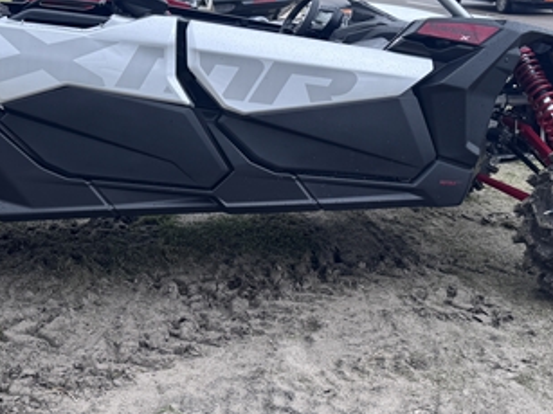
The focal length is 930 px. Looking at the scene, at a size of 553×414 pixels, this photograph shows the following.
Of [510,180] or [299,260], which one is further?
[510,180]

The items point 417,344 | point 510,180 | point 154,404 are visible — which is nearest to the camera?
point 154,404

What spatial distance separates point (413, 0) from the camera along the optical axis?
28.6 metres

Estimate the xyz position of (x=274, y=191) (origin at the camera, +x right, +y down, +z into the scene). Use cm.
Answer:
(-1, -7, 432)

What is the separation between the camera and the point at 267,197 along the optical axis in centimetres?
431

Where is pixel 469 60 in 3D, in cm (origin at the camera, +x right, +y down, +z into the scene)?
(89, -69, 443)

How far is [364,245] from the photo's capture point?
5335 mm

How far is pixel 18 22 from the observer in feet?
13.4

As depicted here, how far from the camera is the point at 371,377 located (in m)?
3.77

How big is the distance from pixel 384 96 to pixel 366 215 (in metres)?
1.67

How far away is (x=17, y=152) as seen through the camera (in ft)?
13.0

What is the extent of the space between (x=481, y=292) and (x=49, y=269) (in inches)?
85.6

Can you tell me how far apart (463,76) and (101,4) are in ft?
7.02

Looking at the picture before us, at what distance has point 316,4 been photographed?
5.31 meters

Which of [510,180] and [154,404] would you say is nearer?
[154,404]

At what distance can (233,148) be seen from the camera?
4198 mm

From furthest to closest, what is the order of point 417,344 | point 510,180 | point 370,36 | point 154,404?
1. point 510,180
2. point 370,36
3. point 417,344
4. point 154,404

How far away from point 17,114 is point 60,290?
97 cm

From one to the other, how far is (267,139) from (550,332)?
152 cm

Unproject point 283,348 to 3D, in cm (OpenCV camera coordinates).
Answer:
(3, 59, 399)

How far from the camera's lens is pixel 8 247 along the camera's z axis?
5013mm

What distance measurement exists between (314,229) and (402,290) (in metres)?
0.98

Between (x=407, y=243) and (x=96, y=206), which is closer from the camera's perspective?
(x=96, y=206)
